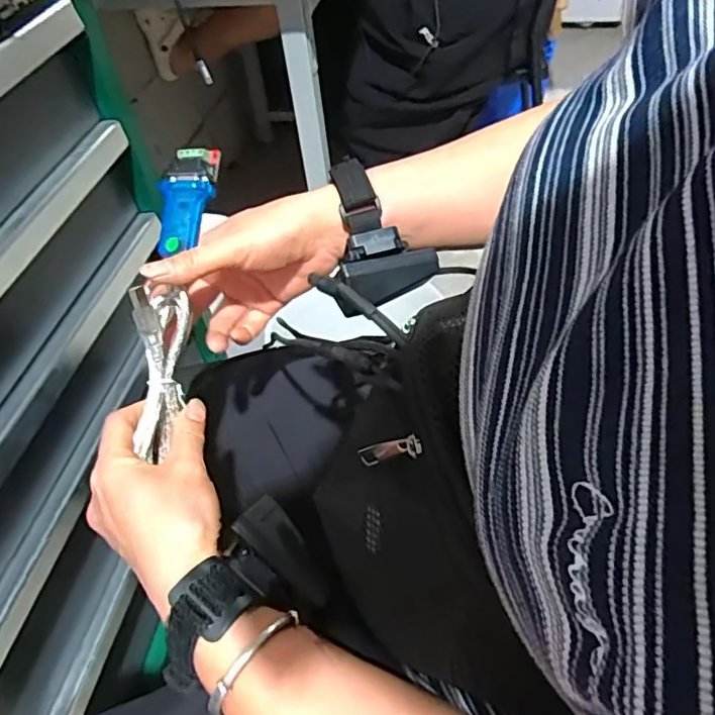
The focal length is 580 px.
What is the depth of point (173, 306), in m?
0.36
